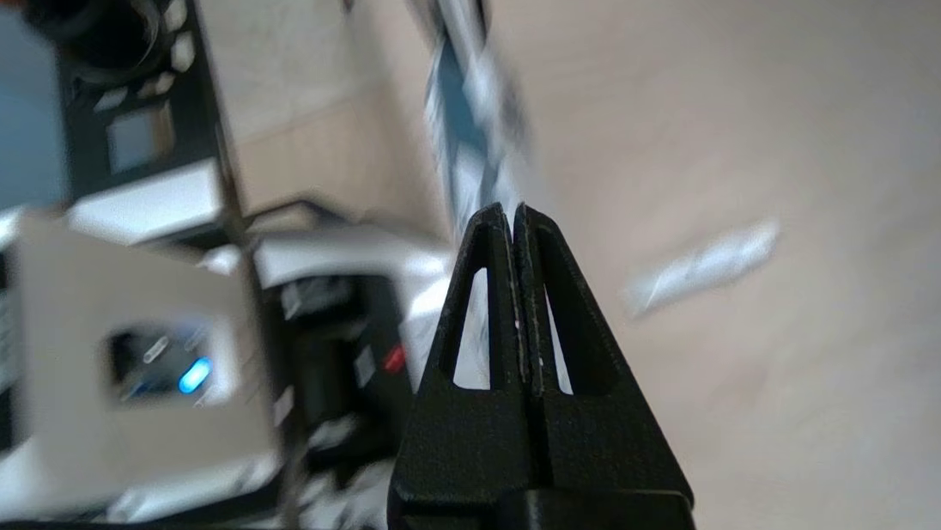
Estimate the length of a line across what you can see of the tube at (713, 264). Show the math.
Actual size ~ 8.3 cm
Endpoints: (627, 306), (778, 234)
Size in the image = sqrt((778 - 627)**2 + (306 - 234)**2) = 167 px
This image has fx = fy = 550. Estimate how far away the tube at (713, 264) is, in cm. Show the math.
Distance from the camera = focal length * actual size / size in the image = 550 * 8.3 / 167 = 27.3 cm
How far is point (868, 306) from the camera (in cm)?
25.4
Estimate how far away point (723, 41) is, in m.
0.306
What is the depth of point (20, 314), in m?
0.247
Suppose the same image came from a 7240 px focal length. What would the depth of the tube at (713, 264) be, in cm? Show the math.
Distance from the camera = focal length * actual size / size in the image = 7240 * 8.3 / 167 = 359.8 cm
